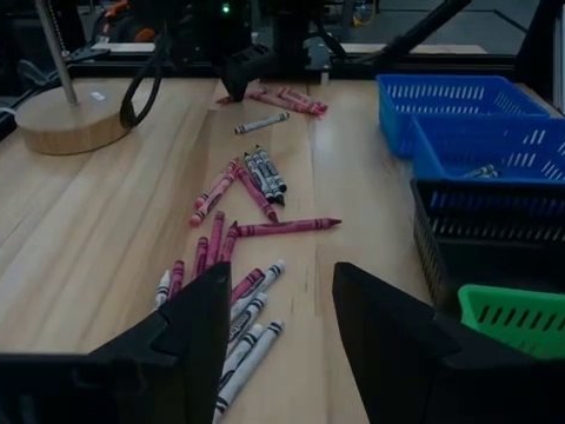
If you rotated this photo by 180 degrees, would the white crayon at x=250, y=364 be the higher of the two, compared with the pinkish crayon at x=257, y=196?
Yes.
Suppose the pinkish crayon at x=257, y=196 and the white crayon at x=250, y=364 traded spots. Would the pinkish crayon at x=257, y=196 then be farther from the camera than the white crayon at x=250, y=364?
No.
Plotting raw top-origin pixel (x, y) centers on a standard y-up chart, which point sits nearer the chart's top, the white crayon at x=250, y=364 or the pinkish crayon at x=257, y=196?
The white crayon.
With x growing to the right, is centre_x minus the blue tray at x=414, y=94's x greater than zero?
No.
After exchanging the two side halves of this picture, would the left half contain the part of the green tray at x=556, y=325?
Yes.
